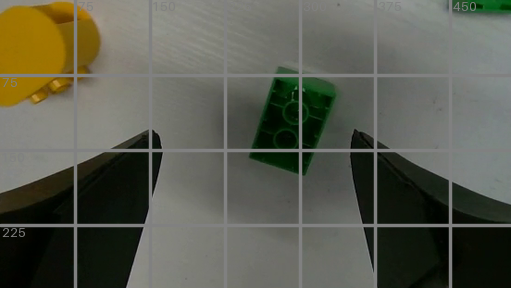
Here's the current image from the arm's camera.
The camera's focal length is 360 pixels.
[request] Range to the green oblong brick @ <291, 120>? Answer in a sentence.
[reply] That's 0.184 metres.
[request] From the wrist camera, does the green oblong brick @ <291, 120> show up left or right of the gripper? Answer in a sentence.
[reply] I'd say right.
